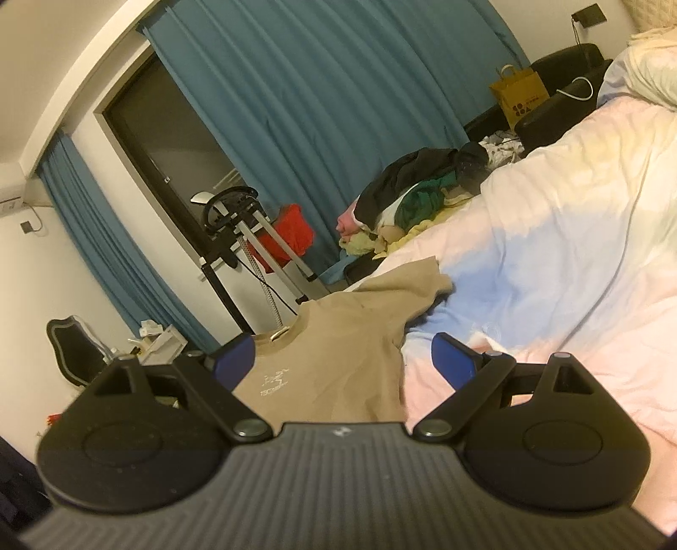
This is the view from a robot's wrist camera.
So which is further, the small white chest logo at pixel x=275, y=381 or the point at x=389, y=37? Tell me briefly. The point at x=389, y=37, I'd say.
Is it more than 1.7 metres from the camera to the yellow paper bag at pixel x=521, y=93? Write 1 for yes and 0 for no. 0
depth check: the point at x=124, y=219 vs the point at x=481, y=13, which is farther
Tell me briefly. The point at x=124, y=219 is more distant.
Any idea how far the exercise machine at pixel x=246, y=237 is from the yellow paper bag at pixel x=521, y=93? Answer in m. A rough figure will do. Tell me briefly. That's roughly 1.4 metres.
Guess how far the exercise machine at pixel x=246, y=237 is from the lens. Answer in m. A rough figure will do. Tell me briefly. Maybe 1.2 metres.
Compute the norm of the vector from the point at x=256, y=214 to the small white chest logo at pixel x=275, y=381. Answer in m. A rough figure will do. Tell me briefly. That's roughly 0.9 metres.
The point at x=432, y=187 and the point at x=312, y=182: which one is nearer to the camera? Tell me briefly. It looks like the point at x=432, y=187 is nearer.
